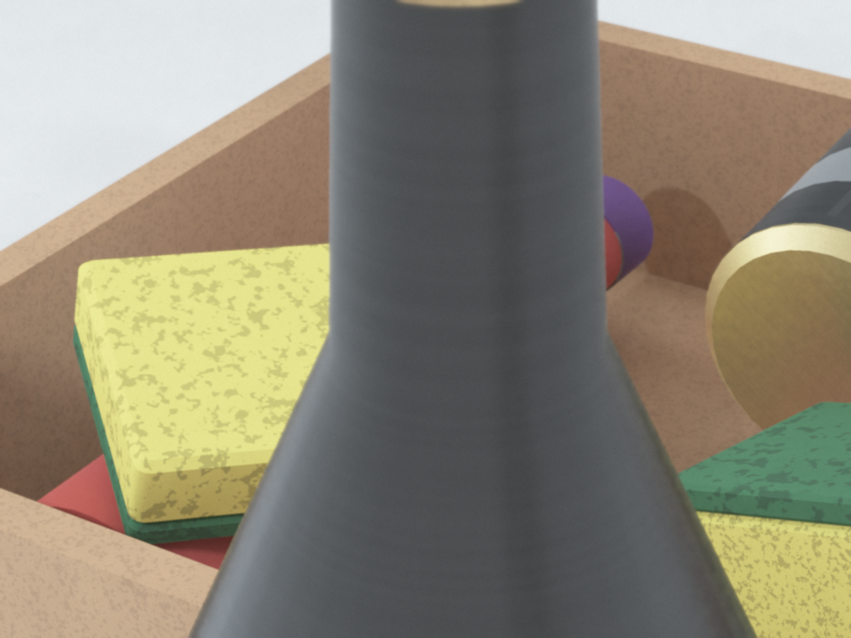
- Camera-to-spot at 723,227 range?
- 0.797 m.
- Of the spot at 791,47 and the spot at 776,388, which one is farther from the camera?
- The spot at 791,47.
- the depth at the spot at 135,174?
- 0.721 m.
